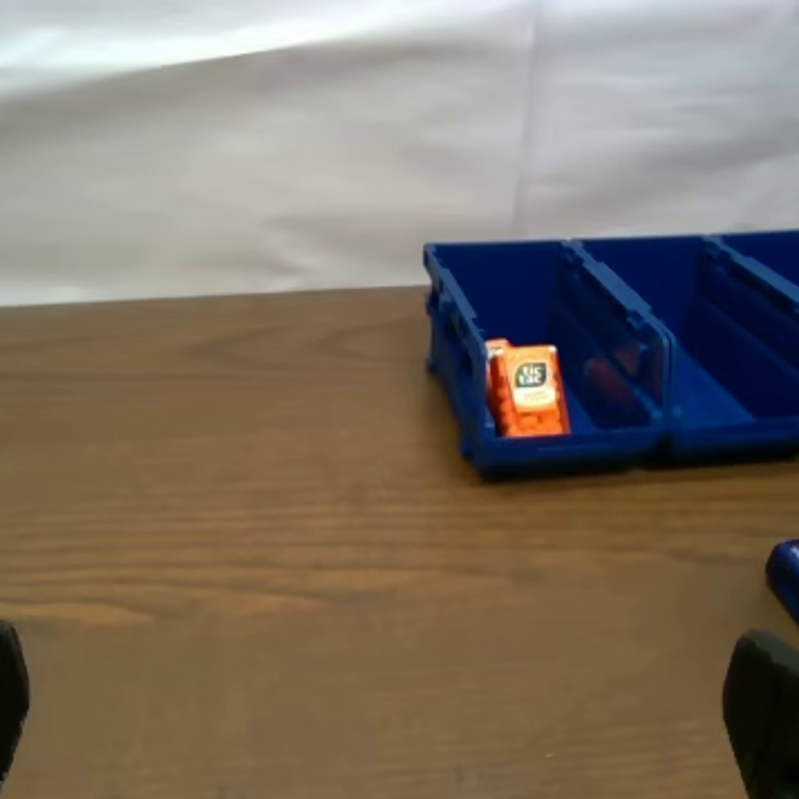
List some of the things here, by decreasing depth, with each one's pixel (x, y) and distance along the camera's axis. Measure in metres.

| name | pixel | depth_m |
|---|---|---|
| blue plastic bin | [614, 361] | 0.415 |
| orange tic tac box | [527, 388] | 0.399 |

